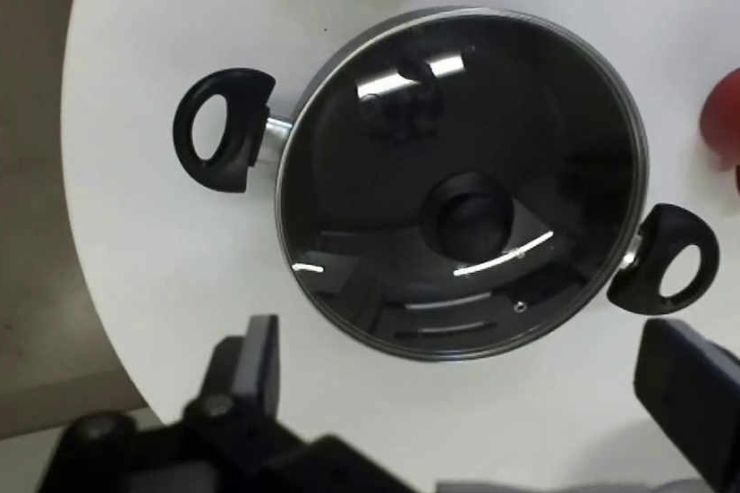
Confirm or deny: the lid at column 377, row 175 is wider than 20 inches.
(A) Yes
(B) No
(B) No
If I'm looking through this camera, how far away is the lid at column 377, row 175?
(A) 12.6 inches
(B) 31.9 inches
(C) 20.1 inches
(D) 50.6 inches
(C) 20.1 inches
